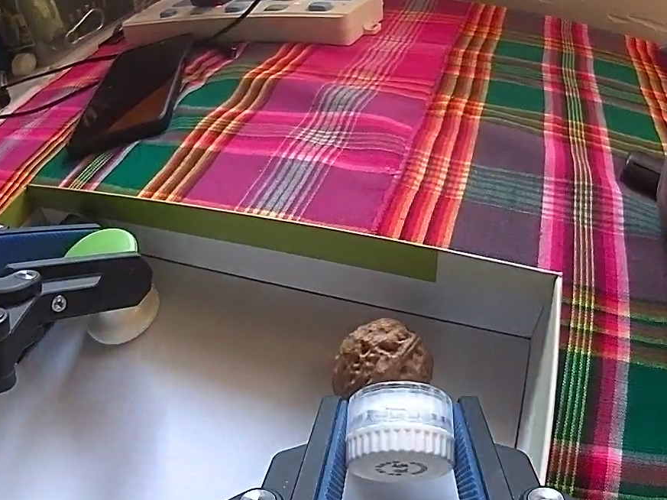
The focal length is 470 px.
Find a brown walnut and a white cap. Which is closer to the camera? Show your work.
Brown walnut: pixel (383, 354), depth ≈ 12.9 cm
White cap: pixel (399, 438), depth ≈ 10.3 cm
Compare the depths: 10.3 < 12.9
Closer: white cap
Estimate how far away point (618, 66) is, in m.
0.308
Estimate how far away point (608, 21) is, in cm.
37.7
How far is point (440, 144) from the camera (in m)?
0.232
